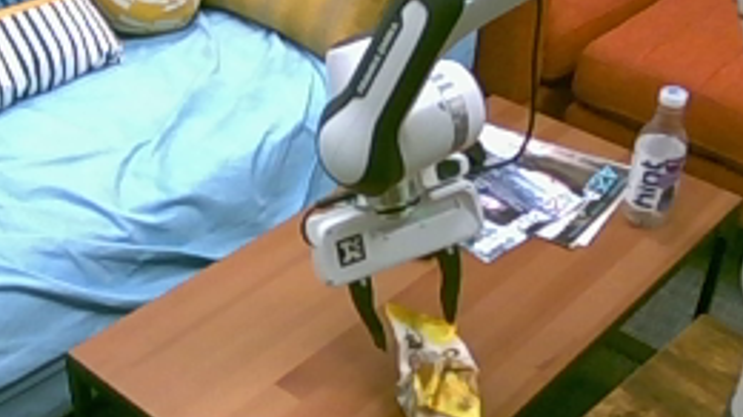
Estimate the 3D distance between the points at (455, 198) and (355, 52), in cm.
21.2
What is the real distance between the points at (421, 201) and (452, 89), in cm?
17.2
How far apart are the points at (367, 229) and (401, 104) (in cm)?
24.6
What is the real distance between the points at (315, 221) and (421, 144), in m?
0.187
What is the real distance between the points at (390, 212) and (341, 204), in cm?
5.3
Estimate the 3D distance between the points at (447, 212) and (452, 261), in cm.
6.1
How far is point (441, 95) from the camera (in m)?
1.085
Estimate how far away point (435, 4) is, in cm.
94.1
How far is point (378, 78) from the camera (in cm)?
100.5
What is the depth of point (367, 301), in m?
1.246
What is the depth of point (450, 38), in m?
0.959
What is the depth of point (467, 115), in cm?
109.7
